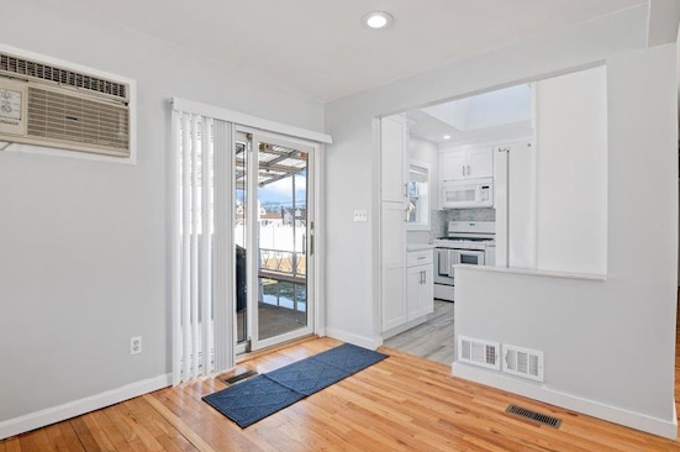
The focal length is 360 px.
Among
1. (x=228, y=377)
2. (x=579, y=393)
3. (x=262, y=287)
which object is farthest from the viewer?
(x=262, y=287)

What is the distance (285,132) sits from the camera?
3594 mm

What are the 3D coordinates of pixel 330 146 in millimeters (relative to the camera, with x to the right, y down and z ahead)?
(-118, -903, 4100)

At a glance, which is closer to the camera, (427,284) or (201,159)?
(201,159)

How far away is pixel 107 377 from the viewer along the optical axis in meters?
2.44

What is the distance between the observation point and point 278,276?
3.85 meters

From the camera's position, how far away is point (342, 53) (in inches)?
117

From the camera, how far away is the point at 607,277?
7.85ft

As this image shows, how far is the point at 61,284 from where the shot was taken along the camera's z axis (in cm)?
225

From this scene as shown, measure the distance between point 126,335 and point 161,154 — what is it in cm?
136

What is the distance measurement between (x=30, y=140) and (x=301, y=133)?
2233mm

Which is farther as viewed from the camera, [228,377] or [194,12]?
[228,377]

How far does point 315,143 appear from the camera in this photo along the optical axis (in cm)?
404

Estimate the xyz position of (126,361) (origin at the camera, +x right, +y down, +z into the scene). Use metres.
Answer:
(-1.55, 0.98, 2.53)

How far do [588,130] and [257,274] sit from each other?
297 centimetres

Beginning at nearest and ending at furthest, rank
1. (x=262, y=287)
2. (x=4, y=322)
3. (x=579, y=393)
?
(x=4, y=322) → (x=579, y=393) → (x=262, y=287)

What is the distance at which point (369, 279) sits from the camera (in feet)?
12.2

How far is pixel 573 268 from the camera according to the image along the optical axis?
266 centimetres

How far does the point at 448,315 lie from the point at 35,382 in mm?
4413

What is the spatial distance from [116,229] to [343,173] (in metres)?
2.28

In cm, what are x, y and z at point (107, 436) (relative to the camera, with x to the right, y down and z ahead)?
(-139, 126, 208)

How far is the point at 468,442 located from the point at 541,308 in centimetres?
112

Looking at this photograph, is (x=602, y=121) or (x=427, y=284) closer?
(x=602, y=121)
